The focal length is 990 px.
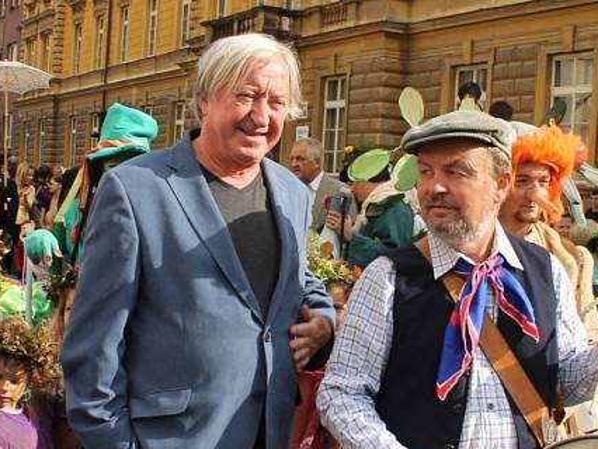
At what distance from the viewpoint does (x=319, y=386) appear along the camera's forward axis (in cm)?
253

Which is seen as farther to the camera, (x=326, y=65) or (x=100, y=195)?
(x=326, y=65)

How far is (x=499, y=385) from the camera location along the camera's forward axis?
243 cm

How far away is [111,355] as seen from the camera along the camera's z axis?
7.76 feet

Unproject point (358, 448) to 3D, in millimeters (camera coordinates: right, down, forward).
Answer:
(138, 520, 2317)

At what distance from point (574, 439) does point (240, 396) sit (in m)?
0.79

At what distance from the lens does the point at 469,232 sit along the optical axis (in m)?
2.44

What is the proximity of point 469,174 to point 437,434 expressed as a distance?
0.63 metres

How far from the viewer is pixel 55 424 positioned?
361 centimetres

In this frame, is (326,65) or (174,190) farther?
(326,65)

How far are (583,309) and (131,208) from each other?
1.85 m

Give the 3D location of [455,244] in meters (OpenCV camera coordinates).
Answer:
(0.38, 0.05, 2.45)

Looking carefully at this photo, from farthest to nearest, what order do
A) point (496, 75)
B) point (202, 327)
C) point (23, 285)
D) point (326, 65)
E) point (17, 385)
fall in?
point (326, 65) → point (496, 75) → point (23, 285) → point (17, 385) → point (202, 327)

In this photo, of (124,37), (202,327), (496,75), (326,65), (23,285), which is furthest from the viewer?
(124,37)

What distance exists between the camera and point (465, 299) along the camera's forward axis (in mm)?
2413

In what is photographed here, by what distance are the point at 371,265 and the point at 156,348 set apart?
0.58m

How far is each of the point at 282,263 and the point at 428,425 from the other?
56cm

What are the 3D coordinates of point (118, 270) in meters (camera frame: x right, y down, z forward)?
(-0.44, 0.11, 2.39)

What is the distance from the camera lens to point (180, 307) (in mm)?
2434

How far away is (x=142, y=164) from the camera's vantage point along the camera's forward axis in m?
2.54

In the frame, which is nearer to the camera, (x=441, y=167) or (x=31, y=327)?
(x=441, y=167)

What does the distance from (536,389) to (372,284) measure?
0.48 metres

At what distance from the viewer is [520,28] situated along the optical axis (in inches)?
722
